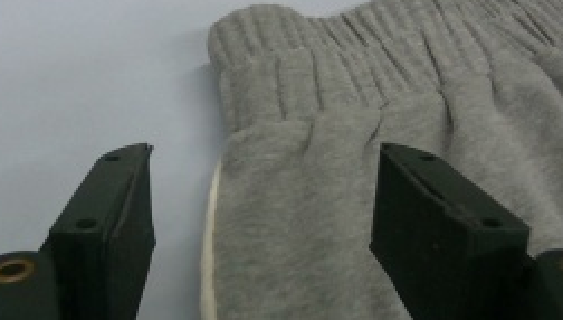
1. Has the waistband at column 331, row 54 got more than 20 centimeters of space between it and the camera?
no
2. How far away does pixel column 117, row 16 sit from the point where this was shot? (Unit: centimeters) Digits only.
17.5
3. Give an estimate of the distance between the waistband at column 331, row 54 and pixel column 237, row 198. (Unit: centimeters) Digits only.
6.9
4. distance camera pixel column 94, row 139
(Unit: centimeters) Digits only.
14.9
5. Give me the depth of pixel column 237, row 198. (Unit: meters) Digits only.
0.132
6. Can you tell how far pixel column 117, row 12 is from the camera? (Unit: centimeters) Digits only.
17.6
